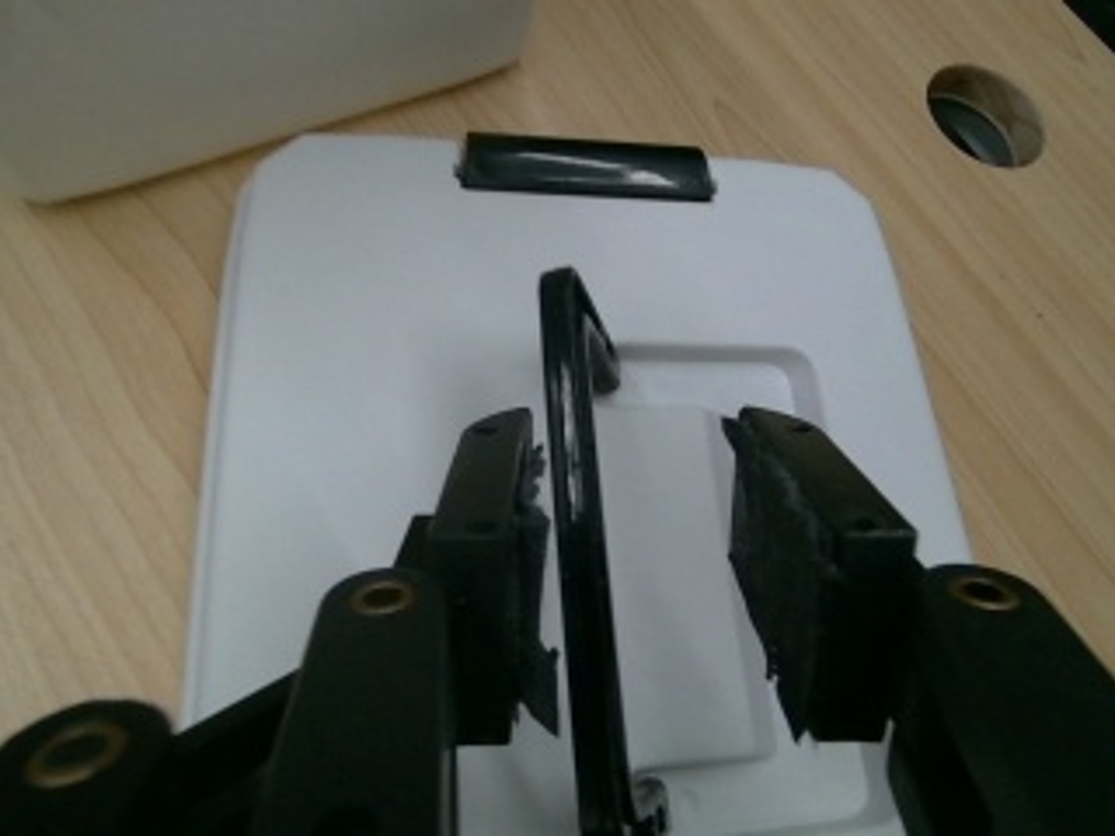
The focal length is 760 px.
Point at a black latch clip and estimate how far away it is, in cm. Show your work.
Pixel: (583, 168)
Edges: (461, 160), (708, 174)
Size in pixels = sqrt((708 - 461)**2 + (174 - 160)**2) = 247 px
Physical size ~ 6.6 cm
Distance from the camera = focal length * physical size / size in pixels = 760 * 6.6 / 247 = 20.3 cm
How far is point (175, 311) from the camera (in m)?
0.193
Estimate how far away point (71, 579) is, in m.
0.166
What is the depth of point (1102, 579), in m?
0.218
